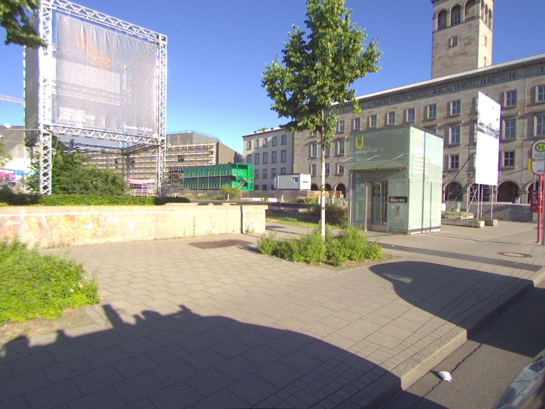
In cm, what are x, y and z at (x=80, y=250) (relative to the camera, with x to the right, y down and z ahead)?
(-423, 96, 734)

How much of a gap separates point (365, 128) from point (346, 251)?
341 inches

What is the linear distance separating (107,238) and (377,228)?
1091cm

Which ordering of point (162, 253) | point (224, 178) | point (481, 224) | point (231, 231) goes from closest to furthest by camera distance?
point (162, 253)
point (231, 231)
point (481, 224)
point (224, 178)

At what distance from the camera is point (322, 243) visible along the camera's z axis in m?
8.47

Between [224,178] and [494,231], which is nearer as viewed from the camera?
[494,231]

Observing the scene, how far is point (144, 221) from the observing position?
9150 mm

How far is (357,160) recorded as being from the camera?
1388cm

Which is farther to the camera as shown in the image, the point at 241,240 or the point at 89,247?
the point at 241,240

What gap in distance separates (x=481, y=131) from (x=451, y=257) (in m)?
12.9

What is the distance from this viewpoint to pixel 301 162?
253 ft

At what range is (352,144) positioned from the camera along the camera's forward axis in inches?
601

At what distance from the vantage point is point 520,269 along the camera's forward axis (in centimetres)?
721

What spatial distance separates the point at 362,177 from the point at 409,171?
2.03m

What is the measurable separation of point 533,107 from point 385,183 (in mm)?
45798

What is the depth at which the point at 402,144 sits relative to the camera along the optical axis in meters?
13.6

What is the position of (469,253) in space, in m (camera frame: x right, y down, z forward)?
(5.09, 1.21, 8.93)

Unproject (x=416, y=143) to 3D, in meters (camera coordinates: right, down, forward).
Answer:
(5.68, -2.32, 13.54)

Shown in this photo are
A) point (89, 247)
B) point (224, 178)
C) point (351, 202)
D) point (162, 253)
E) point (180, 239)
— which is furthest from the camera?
point (224, 178)

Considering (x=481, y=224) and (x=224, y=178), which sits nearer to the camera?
(x=481, y=224)

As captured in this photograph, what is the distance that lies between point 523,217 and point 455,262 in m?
21.8

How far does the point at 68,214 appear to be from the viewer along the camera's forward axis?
7887 millimetres

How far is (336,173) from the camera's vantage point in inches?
2770
